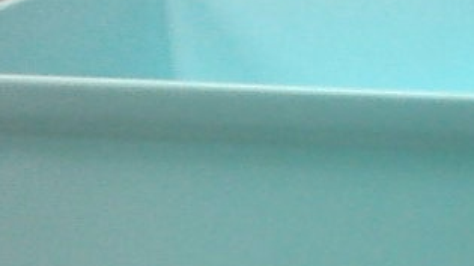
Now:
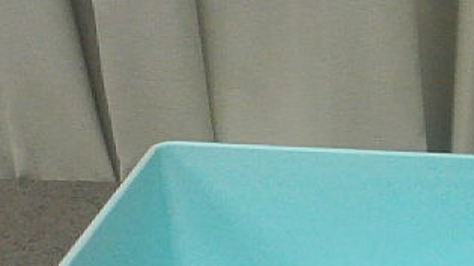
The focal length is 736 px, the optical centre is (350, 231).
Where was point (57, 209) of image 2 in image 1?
hidden
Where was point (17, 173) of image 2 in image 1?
hidden
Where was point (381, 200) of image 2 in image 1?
[378, 8]
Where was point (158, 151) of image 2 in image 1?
out of view
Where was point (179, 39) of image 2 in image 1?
out of view
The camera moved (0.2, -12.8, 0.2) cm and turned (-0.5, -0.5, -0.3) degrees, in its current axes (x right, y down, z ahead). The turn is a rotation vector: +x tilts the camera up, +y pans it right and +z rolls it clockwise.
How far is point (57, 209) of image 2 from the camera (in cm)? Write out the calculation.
Same point in image 1: hidden, so can't triangulate
Depth by eye ≈ 60.5 cm
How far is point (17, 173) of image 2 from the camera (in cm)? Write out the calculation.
Same point in image 1: hidden, so can't triangulate
Depth by eye ≈ 65.4 cm
